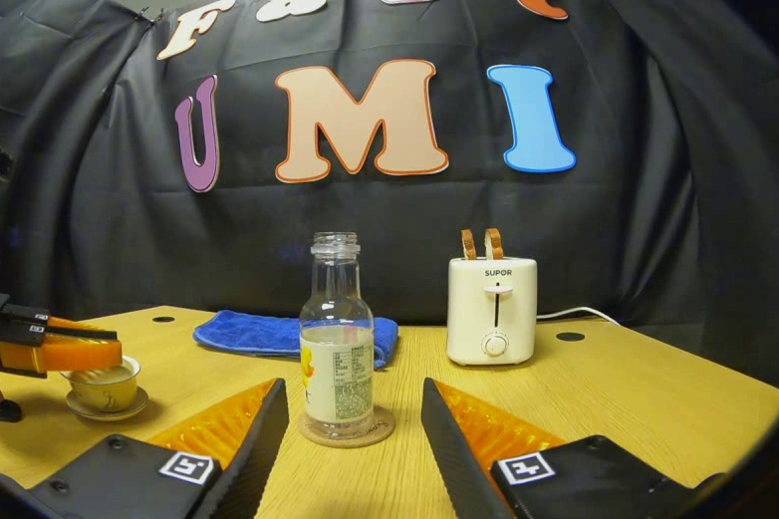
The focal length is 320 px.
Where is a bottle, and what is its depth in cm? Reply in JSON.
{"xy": [335, 348], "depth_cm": 22.3}
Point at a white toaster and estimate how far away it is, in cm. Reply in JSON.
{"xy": [490, 309], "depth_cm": 37.8}
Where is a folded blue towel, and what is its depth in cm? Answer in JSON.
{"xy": [251, 331], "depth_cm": 48.8}
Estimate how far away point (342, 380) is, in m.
0.22
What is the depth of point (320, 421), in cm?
22.9
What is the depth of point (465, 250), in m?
0.47
